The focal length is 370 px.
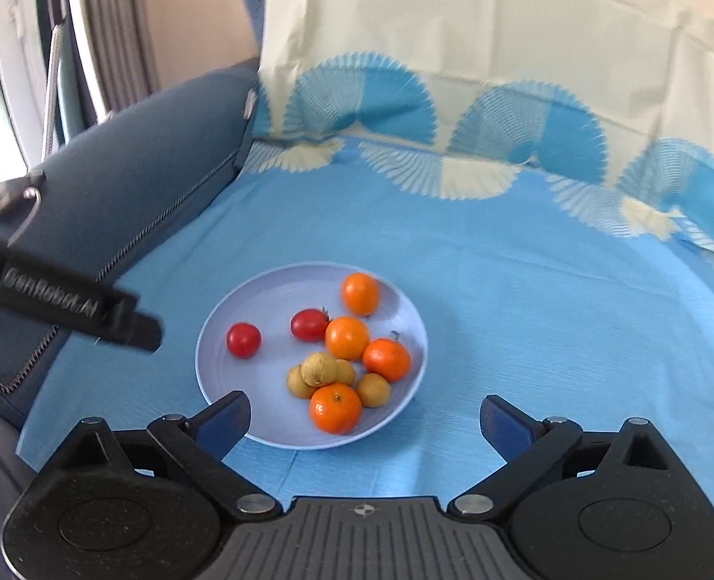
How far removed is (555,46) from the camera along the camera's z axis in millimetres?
419

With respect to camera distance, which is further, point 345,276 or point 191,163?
point 191,163

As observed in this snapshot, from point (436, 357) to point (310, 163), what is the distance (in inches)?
15.86

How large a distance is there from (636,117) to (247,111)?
0.656m

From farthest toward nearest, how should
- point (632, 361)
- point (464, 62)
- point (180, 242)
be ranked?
point (464, 62) → point (180, 242) → point (632, 361)

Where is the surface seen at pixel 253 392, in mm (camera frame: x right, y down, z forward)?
(-84, 83, 286)

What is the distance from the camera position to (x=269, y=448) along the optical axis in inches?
10.05

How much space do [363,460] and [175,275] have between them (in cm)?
29.1

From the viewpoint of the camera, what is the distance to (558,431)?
0.079 m

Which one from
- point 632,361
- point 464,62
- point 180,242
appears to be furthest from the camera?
point 464,62

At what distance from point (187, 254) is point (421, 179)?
1.120ft

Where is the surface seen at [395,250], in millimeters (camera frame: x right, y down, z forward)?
(44, -45, 421)

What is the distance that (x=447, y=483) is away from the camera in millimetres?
231

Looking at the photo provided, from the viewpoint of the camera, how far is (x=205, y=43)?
733mm

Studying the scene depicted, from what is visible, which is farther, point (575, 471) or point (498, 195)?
point (498, 195)

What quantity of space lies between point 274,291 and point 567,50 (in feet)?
1.818

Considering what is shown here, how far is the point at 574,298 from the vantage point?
1.181ft

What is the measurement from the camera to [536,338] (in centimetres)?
32.4

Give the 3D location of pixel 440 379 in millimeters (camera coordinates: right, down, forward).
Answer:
(70, 74, 296)

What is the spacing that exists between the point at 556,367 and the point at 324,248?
27.8cm

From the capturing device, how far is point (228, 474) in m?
0.065

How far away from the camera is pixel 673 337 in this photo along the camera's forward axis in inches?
12.19

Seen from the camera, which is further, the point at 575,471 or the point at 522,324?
the point at 522,324
